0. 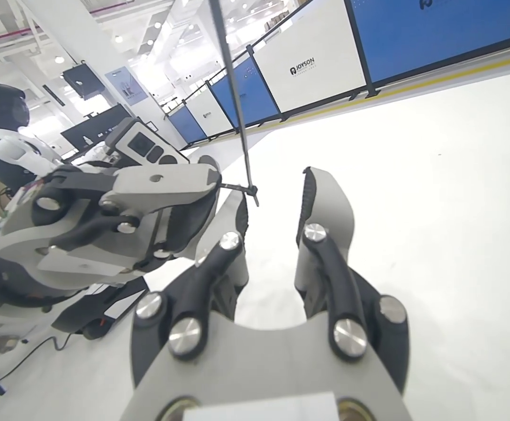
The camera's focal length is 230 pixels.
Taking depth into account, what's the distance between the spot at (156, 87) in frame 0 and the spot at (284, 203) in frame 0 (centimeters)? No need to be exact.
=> 846 centimetres
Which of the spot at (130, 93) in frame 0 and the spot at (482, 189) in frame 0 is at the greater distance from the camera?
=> the spot at (130, 93) in frame 0
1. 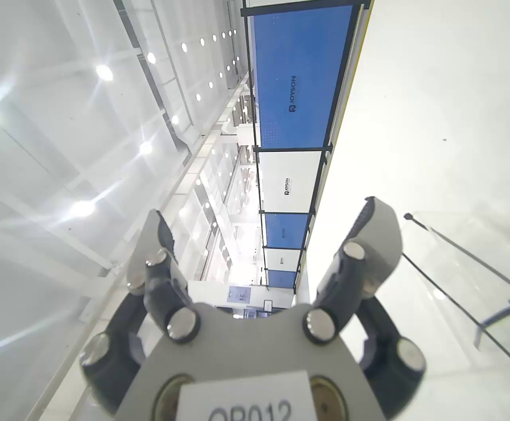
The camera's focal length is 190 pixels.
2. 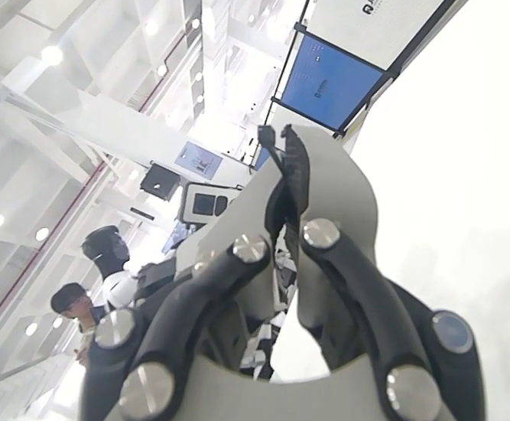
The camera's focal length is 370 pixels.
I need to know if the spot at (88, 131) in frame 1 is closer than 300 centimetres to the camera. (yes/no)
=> no
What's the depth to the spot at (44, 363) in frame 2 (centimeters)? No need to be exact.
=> 933 centimetres
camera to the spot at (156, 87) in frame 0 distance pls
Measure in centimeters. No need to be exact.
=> 702 centimetres
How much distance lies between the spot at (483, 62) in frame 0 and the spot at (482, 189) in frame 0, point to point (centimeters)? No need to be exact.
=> 231 centimetres
